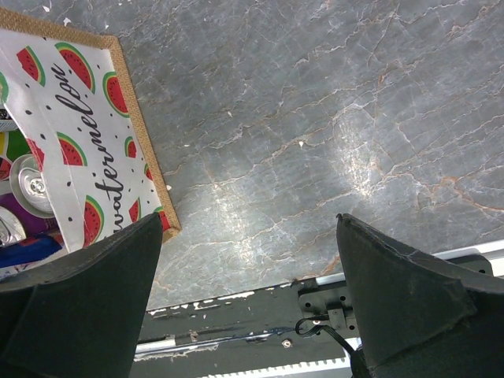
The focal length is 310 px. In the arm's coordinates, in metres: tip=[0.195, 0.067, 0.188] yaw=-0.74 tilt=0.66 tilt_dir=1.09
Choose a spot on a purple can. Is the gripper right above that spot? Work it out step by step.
Purple can: at (34, 224)
Going straight down, the gripper lands at: (283, 163)
Error right in the image ≈ -0.204 m
Error up in the image ≈ -0.041 m
Image right, in the arm's axes = (cos(yaw), sin(yaw)) = (cos(-0.74), sin(-0.74)) = (0.738, -0.674)
Image up, in the arm's axes = (-sin(yaw), cos(yaw)) = (0.674, 0.738)
Move = error right × image right + error up × image up = -0.204 × (0.738, -0.674) + (-0.041) × (0.674, 0.738) = (-0.178, 0.107) m
Goal = tip + move = (0.195, 0.067) + (-0.178, 0.107) = (0.017, 0.174) m
Length of the move = √((-0.178)² + 0.107²) = 0.208 m
Lined up (within 0.02 m)? 0.208 ≥ 0.02, so no
